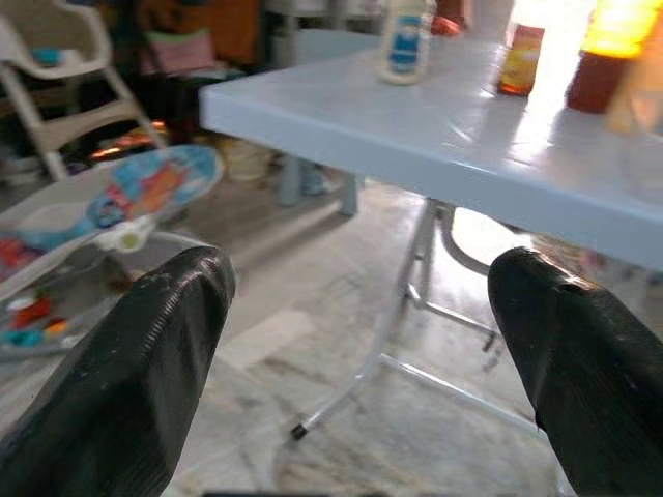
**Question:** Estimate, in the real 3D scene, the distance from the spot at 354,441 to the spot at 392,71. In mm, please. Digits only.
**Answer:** 716

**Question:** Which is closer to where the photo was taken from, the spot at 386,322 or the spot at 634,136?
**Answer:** spot at 634,136

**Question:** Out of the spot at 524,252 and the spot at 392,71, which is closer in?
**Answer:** spot at 524,252

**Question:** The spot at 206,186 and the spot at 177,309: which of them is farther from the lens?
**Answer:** spot at 206,186

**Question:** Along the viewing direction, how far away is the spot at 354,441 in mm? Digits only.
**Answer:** 879

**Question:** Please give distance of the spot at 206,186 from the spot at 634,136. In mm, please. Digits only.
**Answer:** 881

